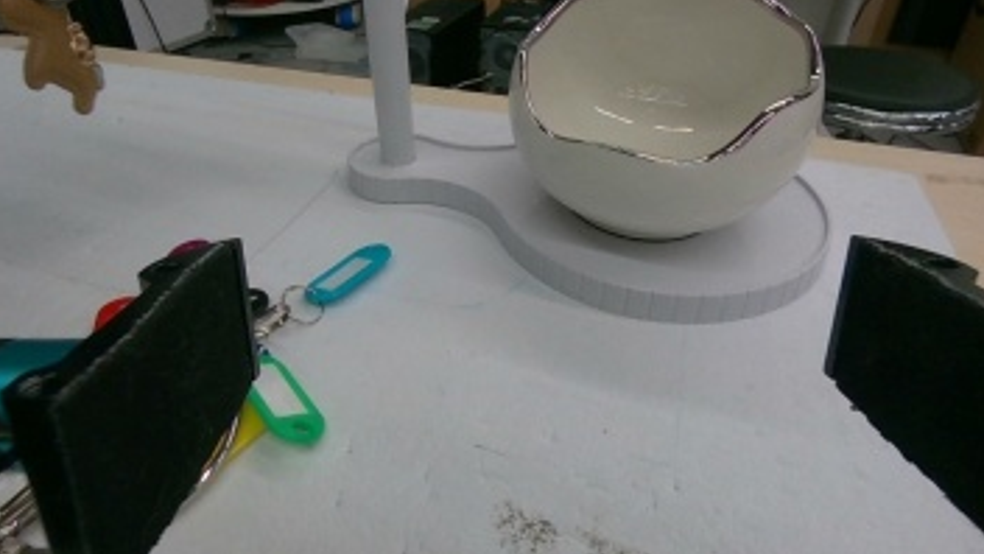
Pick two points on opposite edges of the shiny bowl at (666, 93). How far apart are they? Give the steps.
True span ~ 12.8 cm
Opposite edges: (518, 147), (817, 55)
Span in pixels = sqrt((817 - 518)**2 + (147 - 55)**2) = 313 px
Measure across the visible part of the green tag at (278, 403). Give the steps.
True span ~ 1.7 cm
Opposite edges: (262, 416), (300, 387)
Span in pixels = sqrt((300 - 262)**2 + (416 - 387)**2) = 48 px
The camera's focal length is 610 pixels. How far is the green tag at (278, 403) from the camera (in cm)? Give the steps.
Depth = focal length * true span / span in pixels = 610 * 1.7 / 48 = 21.6 cm
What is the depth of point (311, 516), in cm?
18.6
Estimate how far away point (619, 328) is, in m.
0.252
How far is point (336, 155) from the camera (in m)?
0.382
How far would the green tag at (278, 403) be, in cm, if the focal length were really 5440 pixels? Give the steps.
Depth = focal length * true span / span in pixels = 5440 * 1.7 / 48 = 192.7 cm
